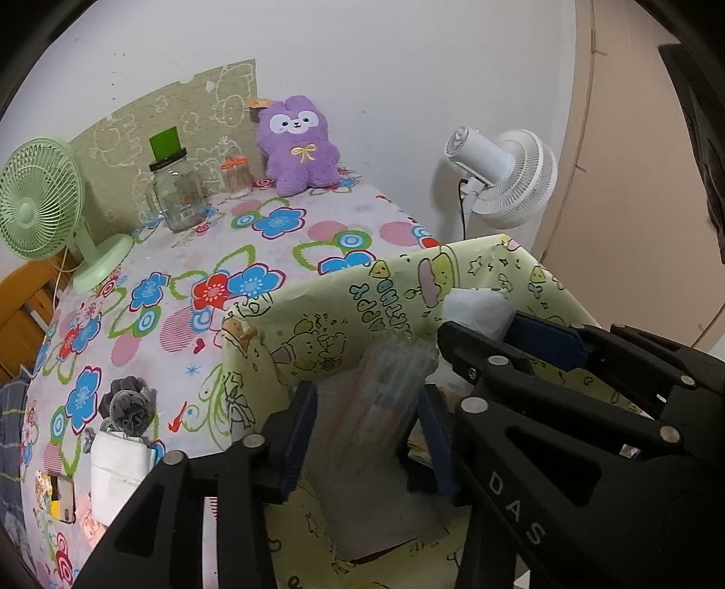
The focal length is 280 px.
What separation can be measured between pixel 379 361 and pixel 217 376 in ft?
0.492

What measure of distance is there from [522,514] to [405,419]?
0.120 metres

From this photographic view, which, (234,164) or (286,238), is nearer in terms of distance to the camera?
(286,238)

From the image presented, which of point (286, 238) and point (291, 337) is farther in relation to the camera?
point (286, 238)

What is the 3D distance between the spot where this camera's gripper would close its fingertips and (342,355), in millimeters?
58

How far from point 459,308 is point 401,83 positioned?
64.2 centimetres

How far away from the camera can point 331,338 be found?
17.1 cm

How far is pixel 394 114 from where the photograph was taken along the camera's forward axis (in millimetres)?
536

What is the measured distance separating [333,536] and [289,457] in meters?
0.107

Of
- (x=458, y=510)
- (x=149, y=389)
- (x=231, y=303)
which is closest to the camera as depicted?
(x=458, y=510)

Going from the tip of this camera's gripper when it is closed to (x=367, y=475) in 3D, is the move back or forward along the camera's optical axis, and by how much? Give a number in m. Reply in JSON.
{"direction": "forward", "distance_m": 0.021}

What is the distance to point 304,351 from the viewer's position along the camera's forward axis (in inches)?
6.76

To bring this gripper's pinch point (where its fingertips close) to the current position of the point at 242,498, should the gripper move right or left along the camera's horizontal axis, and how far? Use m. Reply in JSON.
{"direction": "left", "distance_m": 0.030}

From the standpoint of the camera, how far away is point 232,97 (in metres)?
0.372

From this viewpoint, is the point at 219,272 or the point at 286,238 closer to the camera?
the point at 219,272

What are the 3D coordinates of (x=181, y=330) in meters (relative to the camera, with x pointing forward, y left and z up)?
(0.251, 0.198, -0.014)

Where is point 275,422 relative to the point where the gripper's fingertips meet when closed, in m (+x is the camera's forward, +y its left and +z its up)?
(-0.044, 0.030, -0.001)

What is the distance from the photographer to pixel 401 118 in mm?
548

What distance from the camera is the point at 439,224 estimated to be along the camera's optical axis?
84.9cm

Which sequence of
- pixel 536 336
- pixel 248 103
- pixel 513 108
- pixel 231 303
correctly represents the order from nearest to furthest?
1. pixel 536 336
2. pixel 231 303
3. pixel 248 103
4. pixel 513 108

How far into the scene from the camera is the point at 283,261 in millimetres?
318

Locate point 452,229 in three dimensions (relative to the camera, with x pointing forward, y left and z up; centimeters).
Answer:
(88.9, -29.7, 29.6)

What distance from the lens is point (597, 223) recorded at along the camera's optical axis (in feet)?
2.354

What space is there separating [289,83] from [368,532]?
67.7cm

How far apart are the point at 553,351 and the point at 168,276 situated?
425mm

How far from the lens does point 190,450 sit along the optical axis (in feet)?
0.563

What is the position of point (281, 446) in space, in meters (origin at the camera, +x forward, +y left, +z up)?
(0.074, 0.025, -0.039)
